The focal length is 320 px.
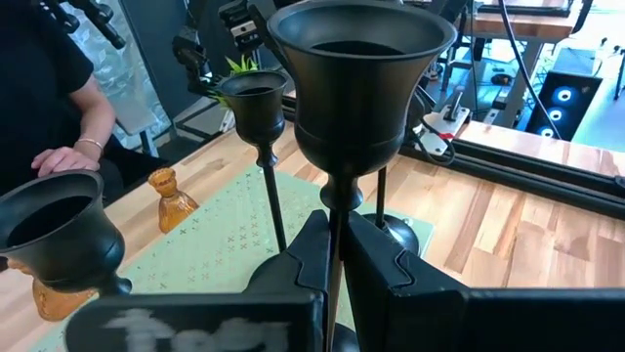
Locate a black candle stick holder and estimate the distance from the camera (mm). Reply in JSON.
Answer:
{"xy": [356, 93], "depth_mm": 73}

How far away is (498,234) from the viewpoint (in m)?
0.446

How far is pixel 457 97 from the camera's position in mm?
670

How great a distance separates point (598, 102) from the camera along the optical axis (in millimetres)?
2427

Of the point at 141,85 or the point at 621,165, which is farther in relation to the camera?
the point at 141,85

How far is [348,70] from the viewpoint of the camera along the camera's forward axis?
0.228ft

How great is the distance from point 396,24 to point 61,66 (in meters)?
0.971

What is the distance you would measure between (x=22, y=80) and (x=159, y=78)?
1910 millimetres

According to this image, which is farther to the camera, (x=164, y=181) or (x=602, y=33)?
(x=602, y=33)

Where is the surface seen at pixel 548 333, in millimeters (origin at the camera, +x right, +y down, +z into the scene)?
(27, 18, 36)

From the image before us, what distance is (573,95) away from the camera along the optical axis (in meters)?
1.753

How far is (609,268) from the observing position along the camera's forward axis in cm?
39.1

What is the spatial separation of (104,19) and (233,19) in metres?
0.517

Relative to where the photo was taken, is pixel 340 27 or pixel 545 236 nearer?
pixel 340 27

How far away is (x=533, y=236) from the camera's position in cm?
43.9

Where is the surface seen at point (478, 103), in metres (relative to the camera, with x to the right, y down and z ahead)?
(1.178, -0.497, 2.223)

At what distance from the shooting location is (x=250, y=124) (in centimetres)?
15.0

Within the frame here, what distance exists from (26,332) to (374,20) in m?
0.522
